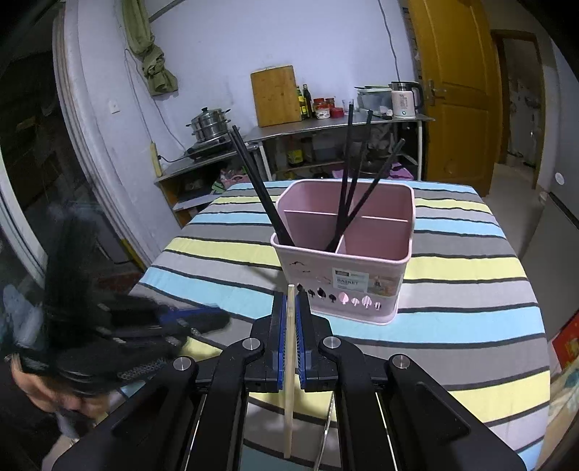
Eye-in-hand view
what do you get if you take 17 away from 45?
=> 28
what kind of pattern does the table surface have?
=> it has wide stripes in blue, yellow and grey, split by thin dark lines.
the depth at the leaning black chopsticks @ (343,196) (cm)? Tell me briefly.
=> Depth: 20.3 cm.
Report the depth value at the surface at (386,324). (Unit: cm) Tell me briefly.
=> Close to 24.1 cm.
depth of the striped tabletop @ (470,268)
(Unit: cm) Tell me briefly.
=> Roughly 25.4 cm.
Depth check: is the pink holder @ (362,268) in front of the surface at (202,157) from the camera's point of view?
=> Yes
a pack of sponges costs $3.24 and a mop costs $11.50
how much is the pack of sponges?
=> $3.24
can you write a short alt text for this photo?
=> a robot's-eye view of a room with a table, some long thin sticks, and a counter with kitchen things behind.
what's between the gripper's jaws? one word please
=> stick
